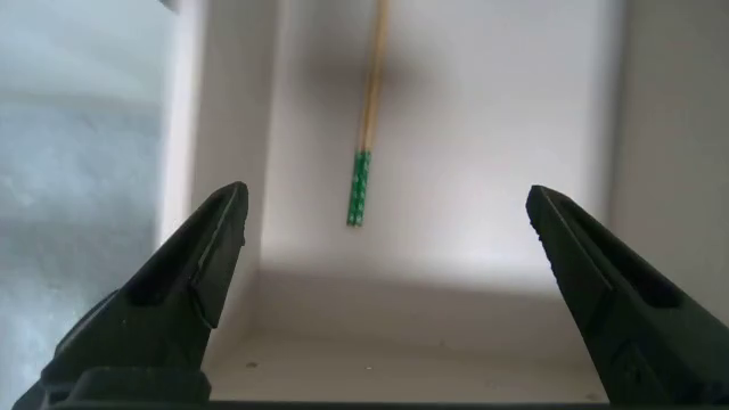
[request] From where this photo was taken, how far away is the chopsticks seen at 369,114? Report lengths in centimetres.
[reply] It's about 34.0 centimetres away.
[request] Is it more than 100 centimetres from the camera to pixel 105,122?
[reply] no
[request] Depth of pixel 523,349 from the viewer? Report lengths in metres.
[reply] The depth is 0.344 metres.
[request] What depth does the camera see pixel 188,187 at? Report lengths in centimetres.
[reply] The camera is 22.9 centimetres from pixel 188,187.
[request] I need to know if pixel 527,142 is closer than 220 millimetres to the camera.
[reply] no
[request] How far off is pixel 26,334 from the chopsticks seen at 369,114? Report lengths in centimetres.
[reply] They're about 93.0 centimetres apart.
